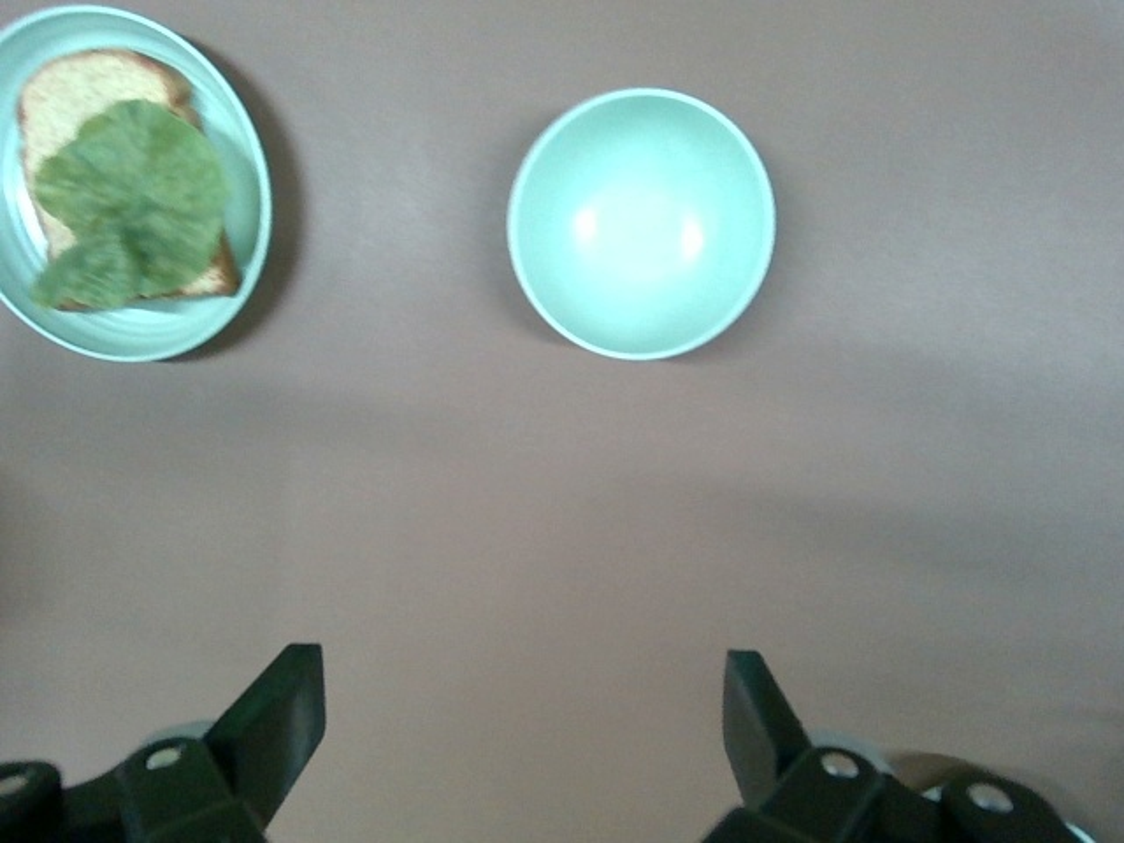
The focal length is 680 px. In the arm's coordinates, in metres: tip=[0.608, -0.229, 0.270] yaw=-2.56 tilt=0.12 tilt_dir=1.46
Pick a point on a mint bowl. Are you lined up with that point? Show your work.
Mint bowl: at (641, 223)
Where the gripper would land: (584, 449)
Gap right in the picture ≈ 0.036 m
Gap up in the picture ≈ 0.137 m
Picture right, in the arm's axes = (cos(yaw), sin(yaw)) = (cos(-2.56), sin(-2.56)) = (-0.836, -0.549)
Picture up, in the arm's axes = (-sin(yaw), cos(yaw)) = (0.549, -0.836)
Move = gap right × picture right + gap up × picture up = 0.036 × (-0.836, -0.549) + 0.137 × (0.549, -0.836) = (0.045, -0.134) m
Goal = tip + move = (0.608, -0.229) + (0.045, -0.134) = (0.653, -0.363) m
Length of the move = √(0.045² + (-0.134)²) = 0.141 m
Lined up (within 0.02 m)? 0.141 ≥ 0.02, so no
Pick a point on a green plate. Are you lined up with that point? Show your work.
Green plate: at (248, 246)
Where the gripper would land: (584, 449)
Gap right in the picture ≈ -0.202 m
Gap up in the picture ≈ 0.130 m
Picture right, in the arm's axes = (cos(yaw), sin(yaw)) = (cos(-2.56), sin(-2.56)) = (-0.836, -0.549)
Picture up, in the arm's axes = (-sin(yaw), cos(yaw)) = (0.549, -0.836)
Move = gap right × picture right + gap up × picture up = -0.202 × (-0.836, -0.549) + 0.130 × (0.549, -0.836) = (0.240, 0.002) m
Goal = tip + move = (0.608, -0.229) + (0.240, 0.002) = (0.848, -0.227) m
Length of the move = √(0.240² + 0.002²) = 0.240 m
Lined up (within 0.02 m)? 0.240 ≥ 0.02, so no
